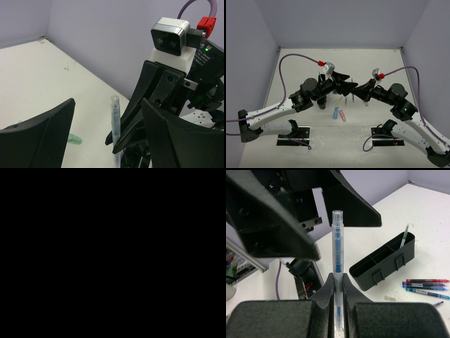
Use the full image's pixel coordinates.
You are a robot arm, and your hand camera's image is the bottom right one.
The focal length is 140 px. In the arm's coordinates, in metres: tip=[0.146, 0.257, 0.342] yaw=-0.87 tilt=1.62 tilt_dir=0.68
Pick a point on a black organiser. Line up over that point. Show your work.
Black organiser: pixel (390, 268)
Spot straight below the gripper: (339, 272)
Error right in the picture: about 0.060 m
Error up in the picture: about 0.199 m
Picture right, in the arm's axes = (cos(yaw), sin(yaw)) = (cos(-0.87), sin(-0.87)) = (0.645, -0.764)
Picture up, in the arm's axes = (-sin(yaw), cos(yaw)) = (0.764, 0.645)
Move = error right * picture right + error up * picture up = 0.060 * (0.645, -0.764) + 0.199 * (0.764, 0.645) = (0.191, 0.083) m
New position = tip + move = (0.146, 0.257) + (0.191, 0.083) = (0.337, 0.340) m
Length of the move = sqrt(0.191^2 + 0.083^2) = 0.208 m
Lined up before moving (within 0.02 m)? 0.208 >= 0.02, so no
